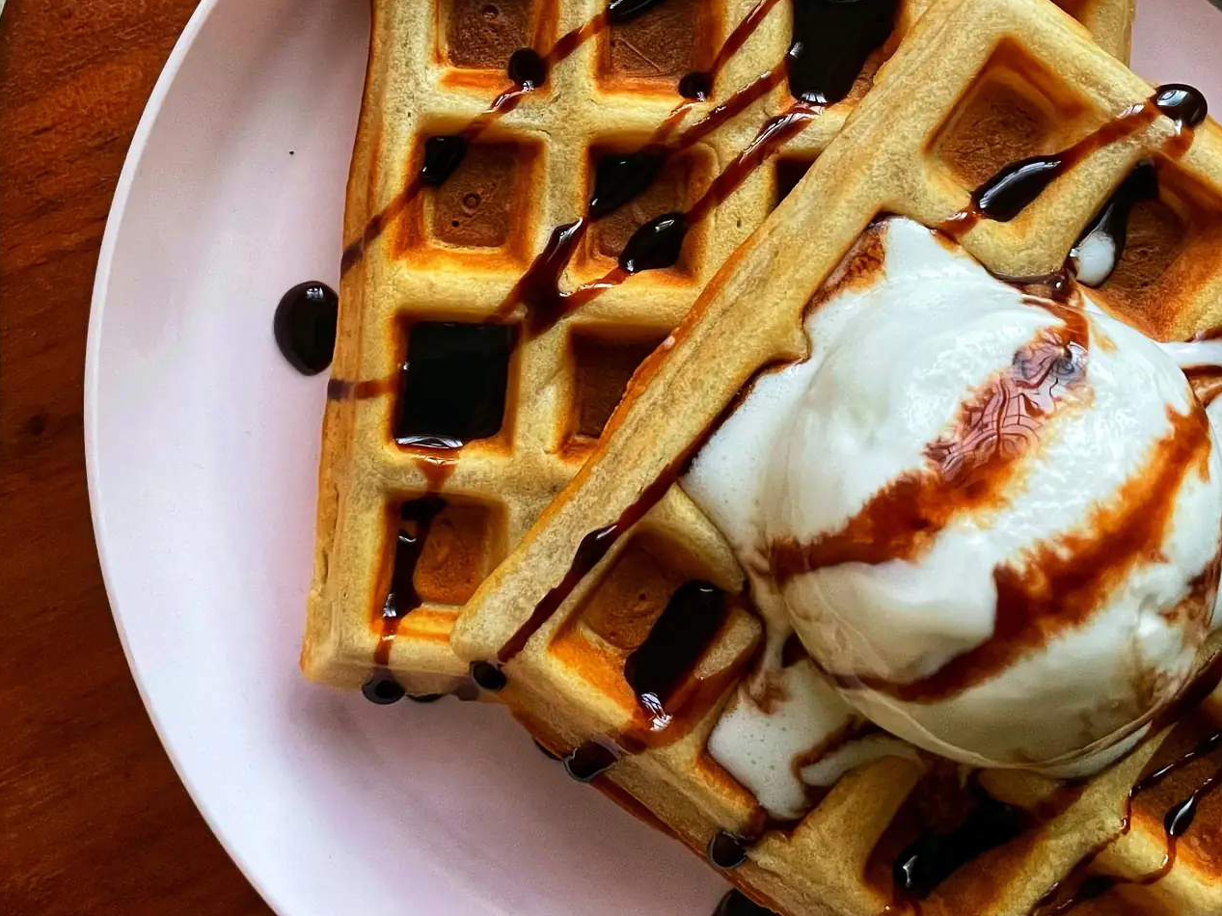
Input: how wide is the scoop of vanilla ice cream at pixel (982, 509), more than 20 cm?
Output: no
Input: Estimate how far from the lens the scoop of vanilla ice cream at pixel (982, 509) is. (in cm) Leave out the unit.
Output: 20.1
